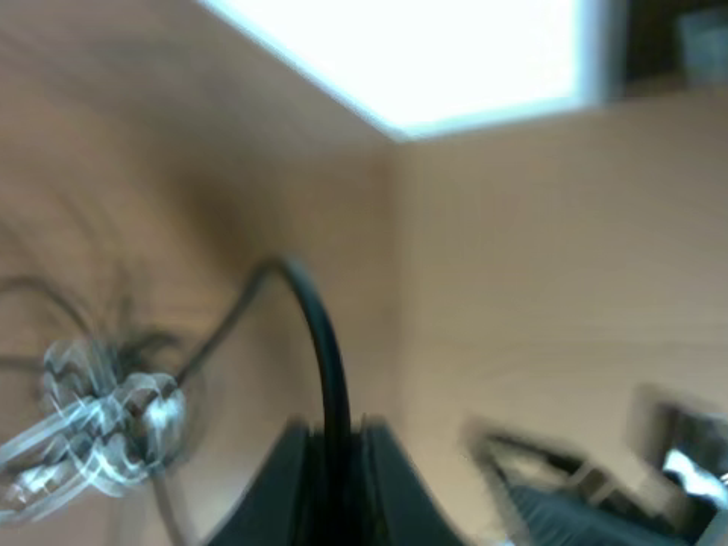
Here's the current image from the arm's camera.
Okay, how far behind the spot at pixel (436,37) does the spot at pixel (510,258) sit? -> about 333mm
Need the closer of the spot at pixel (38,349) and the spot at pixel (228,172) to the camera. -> the spot at pixel (38,349)
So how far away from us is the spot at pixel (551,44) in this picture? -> about 661mm
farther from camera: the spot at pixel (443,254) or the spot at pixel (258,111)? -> the spot at pixel (443,254)
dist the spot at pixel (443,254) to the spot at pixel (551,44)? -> about 443mm
